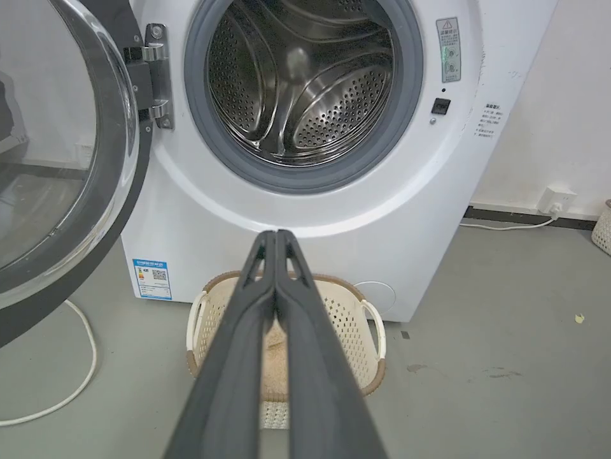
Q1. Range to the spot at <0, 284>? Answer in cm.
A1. Roughly 24.9cm.

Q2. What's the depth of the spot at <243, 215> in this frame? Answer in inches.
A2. It's about 22.0in away.

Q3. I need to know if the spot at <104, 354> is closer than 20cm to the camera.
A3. no

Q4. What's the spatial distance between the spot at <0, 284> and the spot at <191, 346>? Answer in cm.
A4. That's roughly 25.4cm.

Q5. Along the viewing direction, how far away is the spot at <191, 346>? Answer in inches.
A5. Maybe 17.6in.

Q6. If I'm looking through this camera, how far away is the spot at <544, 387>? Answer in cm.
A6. The spot at <544, 387> sits about 66.2cm away.

